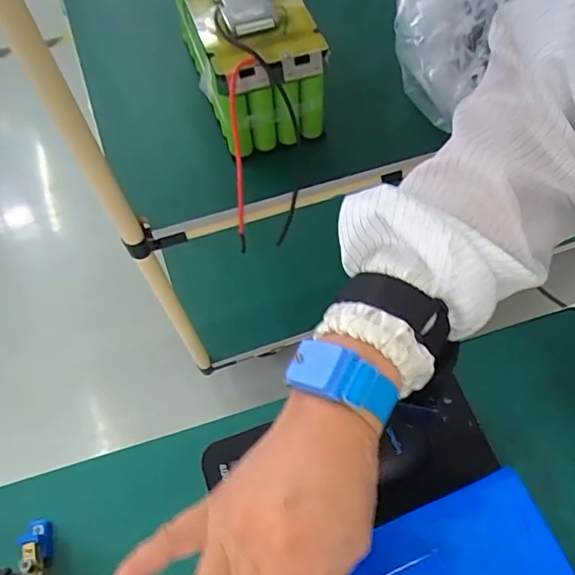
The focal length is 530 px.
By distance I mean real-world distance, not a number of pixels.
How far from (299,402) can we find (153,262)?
564 millimetres

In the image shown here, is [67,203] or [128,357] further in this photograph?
[67,203]

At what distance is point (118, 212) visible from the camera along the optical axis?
65.8cm

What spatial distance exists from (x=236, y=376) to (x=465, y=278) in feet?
3.273

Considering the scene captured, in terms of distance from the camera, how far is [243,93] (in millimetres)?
649

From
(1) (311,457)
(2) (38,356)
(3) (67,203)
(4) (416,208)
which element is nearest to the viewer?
(1) (311,457)

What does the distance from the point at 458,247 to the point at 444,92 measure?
488 millimetres

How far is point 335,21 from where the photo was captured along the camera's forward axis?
0.955 metres

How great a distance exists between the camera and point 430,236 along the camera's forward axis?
0.919 ft

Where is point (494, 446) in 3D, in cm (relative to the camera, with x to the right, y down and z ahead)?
(15.8, 12.1, 38.5)

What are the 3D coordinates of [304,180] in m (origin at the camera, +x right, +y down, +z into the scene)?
(0.024, -0.143, 0.727)

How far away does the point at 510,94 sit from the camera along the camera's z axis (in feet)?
0.972

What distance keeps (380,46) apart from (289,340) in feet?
2.153

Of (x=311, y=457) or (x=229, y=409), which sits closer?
(x=311, y=457)

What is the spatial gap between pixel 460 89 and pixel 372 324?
21.41 inches

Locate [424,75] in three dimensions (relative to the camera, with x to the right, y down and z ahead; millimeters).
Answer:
(181, -276, 703)

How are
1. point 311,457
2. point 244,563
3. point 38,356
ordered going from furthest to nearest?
point 38,356
point 311,457
point 244,563

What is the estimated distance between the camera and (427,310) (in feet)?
0.938

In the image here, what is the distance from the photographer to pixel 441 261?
0.282 m

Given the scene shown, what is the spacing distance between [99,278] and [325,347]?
1135 mm

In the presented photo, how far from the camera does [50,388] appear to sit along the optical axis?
123.9cm

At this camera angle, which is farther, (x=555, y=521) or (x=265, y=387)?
(x=265, y=387)

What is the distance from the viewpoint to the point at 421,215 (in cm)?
28.2
